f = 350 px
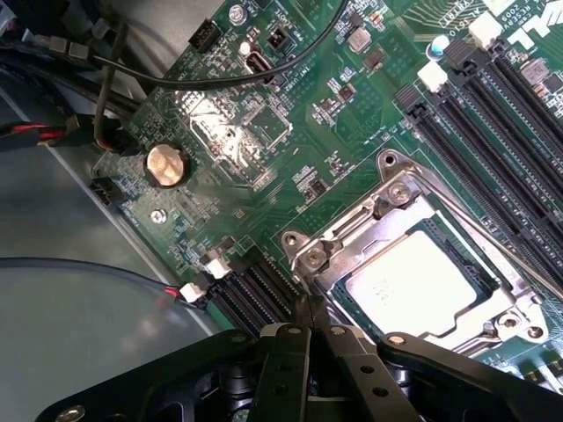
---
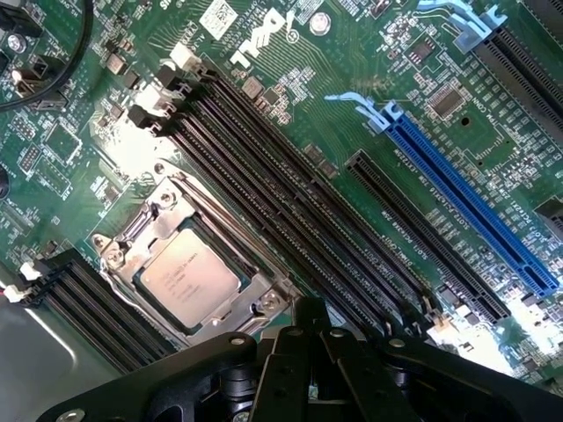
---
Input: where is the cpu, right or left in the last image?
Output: left
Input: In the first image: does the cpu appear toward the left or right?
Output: right
